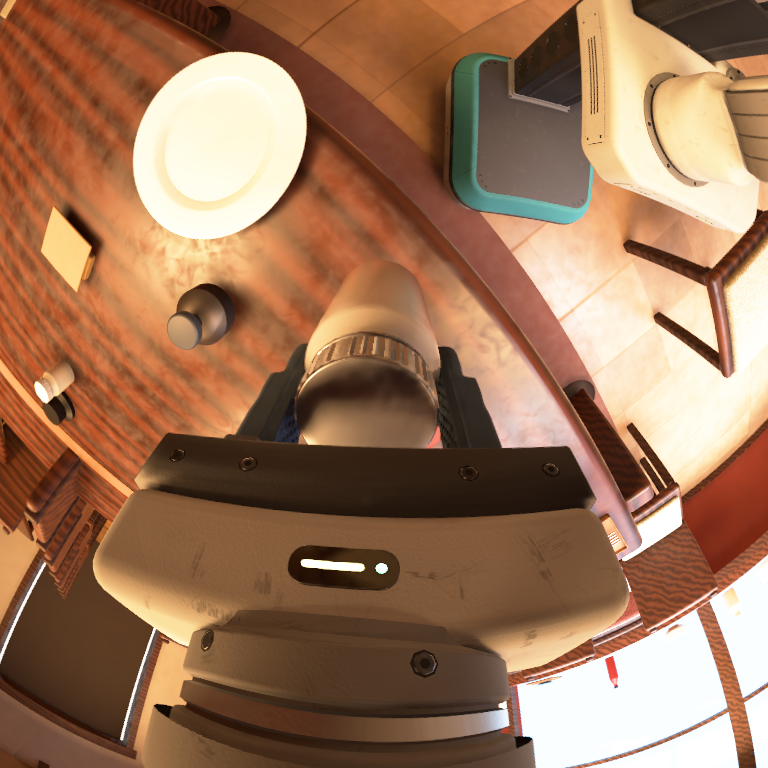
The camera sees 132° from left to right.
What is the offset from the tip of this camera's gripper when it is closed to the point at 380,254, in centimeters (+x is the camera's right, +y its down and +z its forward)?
(0.0, -15.1, 22.9)

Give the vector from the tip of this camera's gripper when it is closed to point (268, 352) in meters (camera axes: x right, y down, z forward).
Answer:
(-0.166, -0.036, 0.306)

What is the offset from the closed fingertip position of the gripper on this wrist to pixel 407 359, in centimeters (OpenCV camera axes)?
(1.1, 0.3, -6.4)

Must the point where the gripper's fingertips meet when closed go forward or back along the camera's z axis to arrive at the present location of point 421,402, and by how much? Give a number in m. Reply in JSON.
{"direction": "back", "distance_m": 0.062}

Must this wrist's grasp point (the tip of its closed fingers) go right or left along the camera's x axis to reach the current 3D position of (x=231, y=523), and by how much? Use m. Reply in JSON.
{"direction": "left", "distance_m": 0.025}

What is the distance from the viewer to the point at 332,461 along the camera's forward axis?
73 mm

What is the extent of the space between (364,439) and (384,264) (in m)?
0.12

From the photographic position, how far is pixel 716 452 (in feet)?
5.36

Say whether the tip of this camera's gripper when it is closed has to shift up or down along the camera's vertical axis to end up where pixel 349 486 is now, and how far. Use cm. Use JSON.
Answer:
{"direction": "down", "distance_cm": 3.2}

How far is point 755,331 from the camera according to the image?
1.950 ft

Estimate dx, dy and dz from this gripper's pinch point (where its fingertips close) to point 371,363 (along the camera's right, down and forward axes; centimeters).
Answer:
(0.1, 0.5, -6.8)

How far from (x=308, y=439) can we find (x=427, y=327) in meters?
0.06

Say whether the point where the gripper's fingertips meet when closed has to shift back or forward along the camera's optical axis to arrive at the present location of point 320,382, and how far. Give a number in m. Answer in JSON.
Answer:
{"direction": "back", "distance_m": 0.065}

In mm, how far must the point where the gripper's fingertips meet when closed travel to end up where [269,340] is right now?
341

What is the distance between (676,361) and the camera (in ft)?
4.14

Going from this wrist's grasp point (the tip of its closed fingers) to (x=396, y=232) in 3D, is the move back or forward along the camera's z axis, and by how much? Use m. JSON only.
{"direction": "forward", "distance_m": 0.214}

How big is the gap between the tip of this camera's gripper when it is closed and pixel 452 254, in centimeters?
29.5

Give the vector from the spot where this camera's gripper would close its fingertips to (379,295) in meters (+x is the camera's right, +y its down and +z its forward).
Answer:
(0.002, -0.025, -0.033)

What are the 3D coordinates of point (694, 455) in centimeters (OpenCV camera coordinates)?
(227.4, 52.4, 163.6)

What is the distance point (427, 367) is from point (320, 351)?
3.7 centimetres
